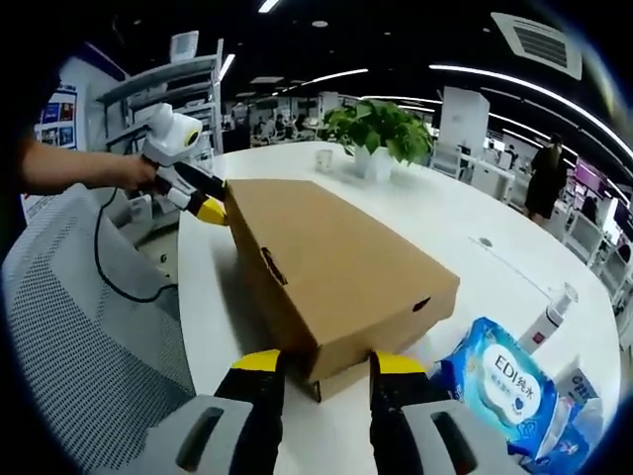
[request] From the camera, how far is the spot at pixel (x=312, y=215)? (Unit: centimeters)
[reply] The distance between the lens and the spot at pixel (x=312, y=215) is 19.9 centimeters.
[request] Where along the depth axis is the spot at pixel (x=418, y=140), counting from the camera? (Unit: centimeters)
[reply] From the viewpoint of this photo, the spot at pixel (x=418, y=140) is 55.9 centimeters away.
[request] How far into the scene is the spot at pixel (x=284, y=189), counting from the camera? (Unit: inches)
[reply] Seen from the camera, the spot at pixel (x=284, y=189) lies at a depth of 10.1 inches.
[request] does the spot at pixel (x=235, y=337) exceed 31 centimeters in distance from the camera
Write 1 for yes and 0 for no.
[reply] 0
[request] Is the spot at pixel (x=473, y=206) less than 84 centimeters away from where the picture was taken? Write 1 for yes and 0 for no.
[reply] 1
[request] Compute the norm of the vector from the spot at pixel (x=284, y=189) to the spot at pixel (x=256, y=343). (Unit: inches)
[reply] The spot at pixel (x=256, y=343) lies at a distance from the spot at pixel (x=284, y=189) of about 7.5 inches.
